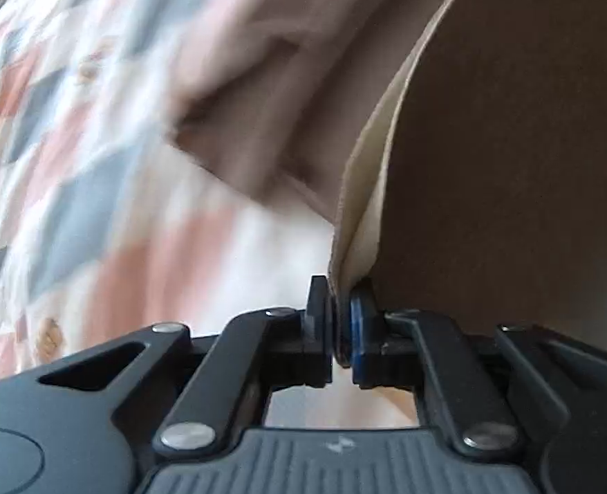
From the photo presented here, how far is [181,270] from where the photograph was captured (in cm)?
36.7

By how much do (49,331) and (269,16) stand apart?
1.092 feet

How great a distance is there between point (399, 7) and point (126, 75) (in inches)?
12.95

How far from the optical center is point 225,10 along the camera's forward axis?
435 mm

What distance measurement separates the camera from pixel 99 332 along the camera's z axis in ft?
1.269

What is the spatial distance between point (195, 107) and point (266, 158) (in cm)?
11.2

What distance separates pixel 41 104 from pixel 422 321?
0.671 metres

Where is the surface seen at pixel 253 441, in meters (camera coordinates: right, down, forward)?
(-0.007, 0.026, 0.066)

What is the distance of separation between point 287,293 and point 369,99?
12.3cm

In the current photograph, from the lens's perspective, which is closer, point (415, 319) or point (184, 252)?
point (415, 319)

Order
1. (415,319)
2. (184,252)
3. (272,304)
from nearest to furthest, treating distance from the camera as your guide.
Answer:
(415,319) → (272,304) → (184,252)

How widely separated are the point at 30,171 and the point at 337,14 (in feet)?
1.431

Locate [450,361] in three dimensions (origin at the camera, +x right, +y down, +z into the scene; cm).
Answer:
(2.4, 2.0, 8.2)

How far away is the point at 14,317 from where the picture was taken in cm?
47.4

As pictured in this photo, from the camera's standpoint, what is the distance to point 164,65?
0.474 m

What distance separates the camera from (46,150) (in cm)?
55.5

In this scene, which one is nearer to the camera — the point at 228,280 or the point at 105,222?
the point at 228,280

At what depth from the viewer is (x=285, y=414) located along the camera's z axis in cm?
26.2

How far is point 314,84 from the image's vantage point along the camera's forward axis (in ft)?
1.058

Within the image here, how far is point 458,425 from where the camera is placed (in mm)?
66

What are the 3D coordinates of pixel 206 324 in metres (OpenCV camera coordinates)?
(-0.062, 0.050, 0.325)

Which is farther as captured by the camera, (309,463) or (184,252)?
(184,252)

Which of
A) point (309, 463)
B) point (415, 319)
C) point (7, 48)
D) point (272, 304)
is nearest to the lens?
point (309, 463)
